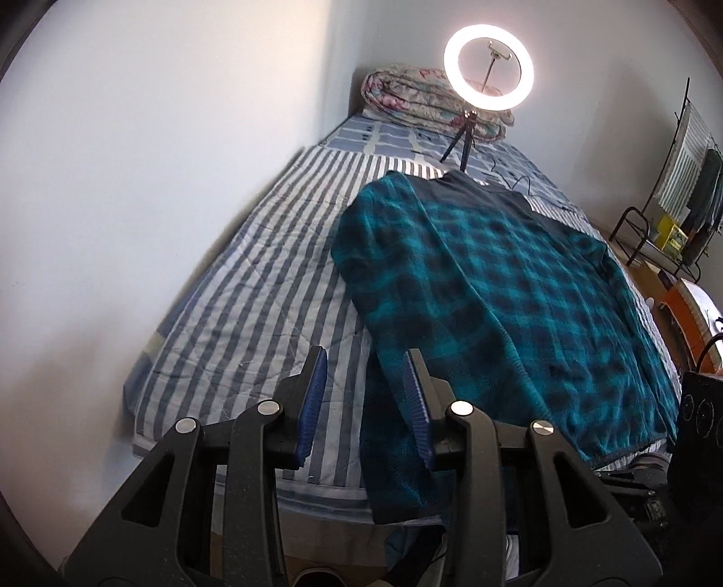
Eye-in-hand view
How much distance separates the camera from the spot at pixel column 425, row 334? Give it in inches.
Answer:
about 11.2 inches
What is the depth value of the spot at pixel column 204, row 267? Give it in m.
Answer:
about 0.355 meters
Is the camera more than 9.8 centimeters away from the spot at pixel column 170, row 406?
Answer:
yes
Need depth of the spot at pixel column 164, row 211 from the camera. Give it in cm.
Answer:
about 24.2 centimeters
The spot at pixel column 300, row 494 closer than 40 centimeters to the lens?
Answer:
yes
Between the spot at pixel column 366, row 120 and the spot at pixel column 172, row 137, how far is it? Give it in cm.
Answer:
about 112.9 centimeters
